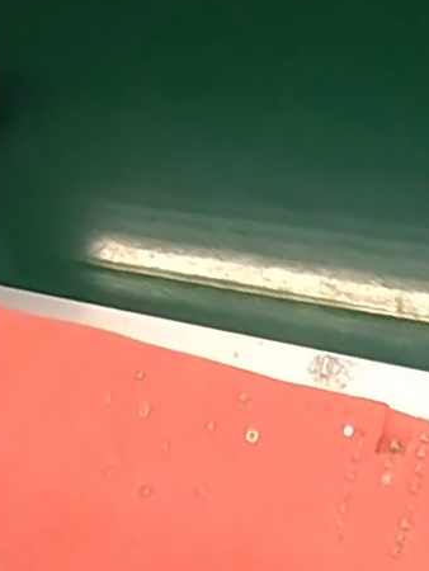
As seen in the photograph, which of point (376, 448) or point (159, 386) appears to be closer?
point (376, 448)

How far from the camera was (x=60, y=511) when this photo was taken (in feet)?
1.116

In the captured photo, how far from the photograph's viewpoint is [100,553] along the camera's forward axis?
1.067 ft

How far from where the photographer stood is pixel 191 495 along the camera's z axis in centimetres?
33.9

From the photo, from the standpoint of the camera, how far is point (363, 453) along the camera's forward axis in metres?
0.337

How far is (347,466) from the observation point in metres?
0.334

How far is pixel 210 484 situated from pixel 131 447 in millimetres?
41

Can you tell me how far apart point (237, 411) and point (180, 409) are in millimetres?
26

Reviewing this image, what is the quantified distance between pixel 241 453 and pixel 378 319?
10.6cm

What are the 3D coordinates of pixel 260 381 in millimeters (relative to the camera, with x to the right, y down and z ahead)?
(21, 44, 374)

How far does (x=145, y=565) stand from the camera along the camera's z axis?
31.8 cm

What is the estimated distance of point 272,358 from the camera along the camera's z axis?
15.57 inches

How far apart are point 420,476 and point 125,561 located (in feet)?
0.398

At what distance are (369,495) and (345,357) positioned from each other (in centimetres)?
8.0

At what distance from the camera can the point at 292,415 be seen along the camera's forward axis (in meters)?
0.356

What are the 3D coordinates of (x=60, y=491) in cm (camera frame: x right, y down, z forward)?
(-6.5, 8.7, 34.6)

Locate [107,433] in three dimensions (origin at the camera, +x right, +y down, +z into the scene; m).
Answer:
(-0.048, 0.066, 0.366)

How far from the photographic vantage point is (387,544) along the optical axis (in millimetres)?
311

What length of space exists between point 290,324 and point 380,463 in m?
0.101
